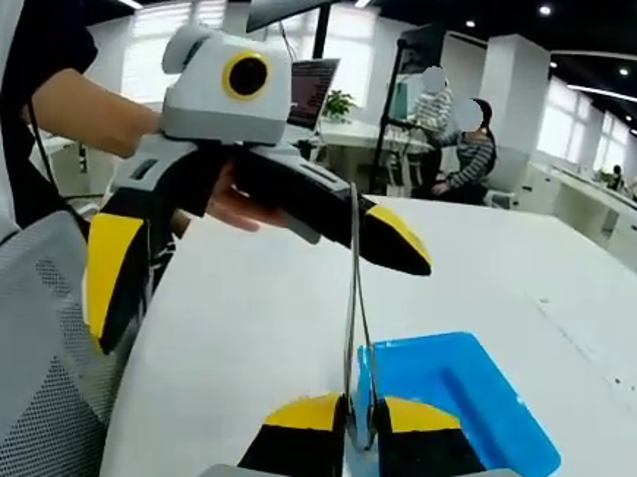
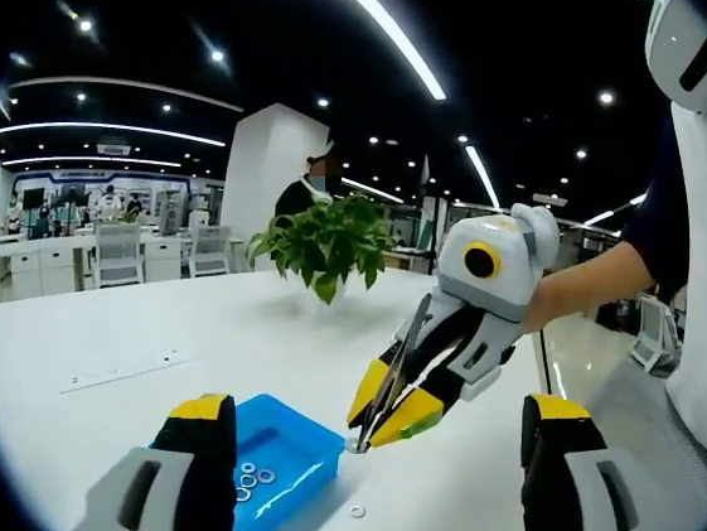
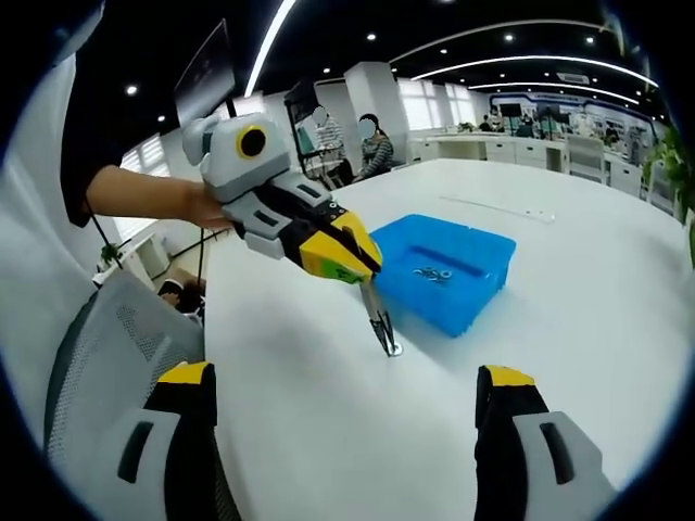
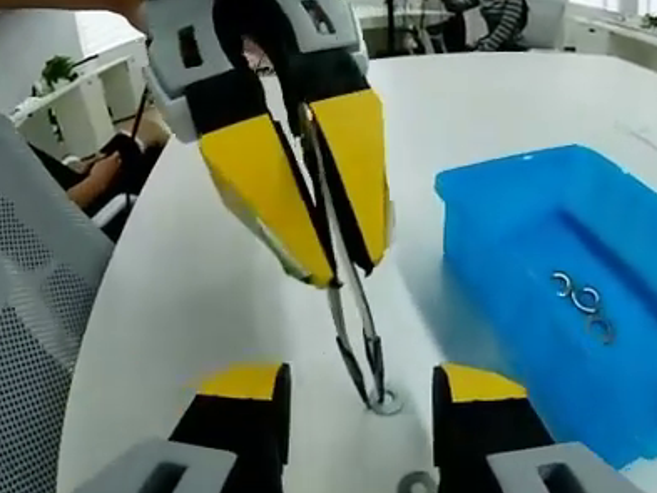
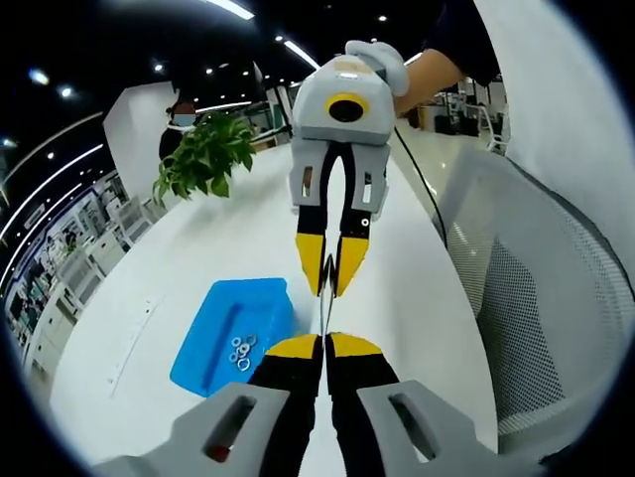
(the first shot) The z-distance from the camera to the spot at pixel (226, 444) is 7.9 inches.
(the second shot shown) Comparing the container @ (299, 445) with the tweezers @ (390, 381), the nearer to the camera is the tweezers.
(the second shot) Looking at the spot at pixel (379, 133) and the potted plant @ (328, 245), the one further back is the spot at pixel (379, 133).
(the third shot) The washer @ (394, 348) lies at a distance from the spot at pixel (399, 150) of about 102.5 inches.
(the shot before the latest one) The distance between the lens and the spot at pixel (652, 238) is 5.5 inches.
